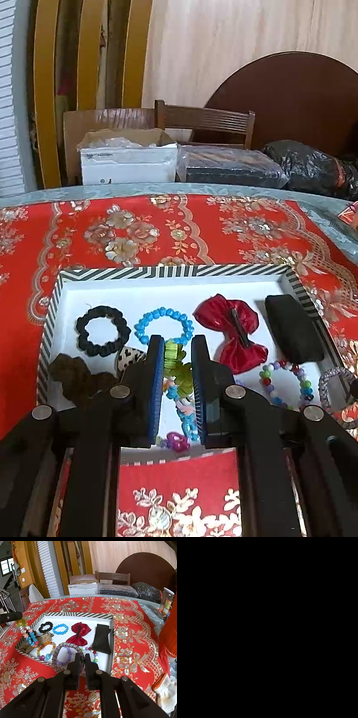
What is the distance between the camera and the spot at pixel (51, 669), in millimeters? Format: JSON
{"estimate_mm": 197}
Is the spot at pixel (121, 614) located more distant from the camera compared to the spot at pixel (35, 586)? Format: JSON
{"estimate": false}
Distance of the spot at pixel (79, 690) from the lens, in millimeters? Format: JSON
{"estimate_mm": 157}
